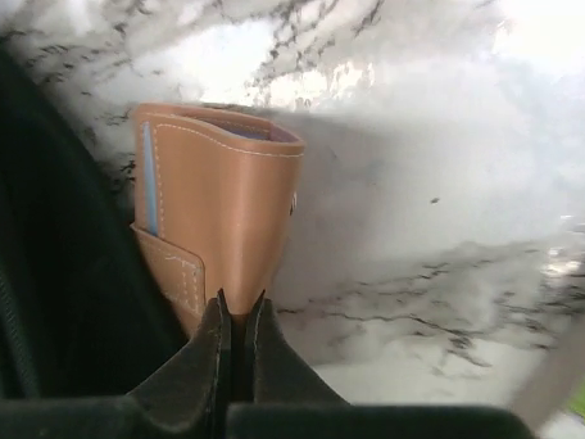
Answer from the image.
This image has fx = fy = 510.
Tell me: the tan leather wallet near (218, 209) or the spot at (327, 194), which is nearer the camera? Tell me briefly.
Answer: The nearer one is the tan leather wallet near (218, 209).
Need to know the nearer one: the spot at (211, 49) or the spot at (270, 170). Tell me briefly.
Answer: The spot at (270, 170), by the look of it.
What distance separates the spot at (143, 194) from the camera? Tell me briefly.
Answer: It's roughly 16.3 centimetres from the lens.
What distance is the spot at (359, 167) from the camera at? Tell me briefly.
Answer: Close to 16.8 centimetres.
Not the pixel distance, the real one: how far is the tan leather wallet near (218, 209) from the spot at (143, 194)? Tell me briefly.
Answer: Around 4.5 centimetres.
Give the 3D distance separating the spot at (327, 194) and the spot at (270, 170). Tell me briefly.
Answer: Straight line: 6.0 centimetres.
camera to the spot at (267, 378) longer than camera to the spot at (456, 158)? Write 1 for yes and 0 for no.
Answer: 0
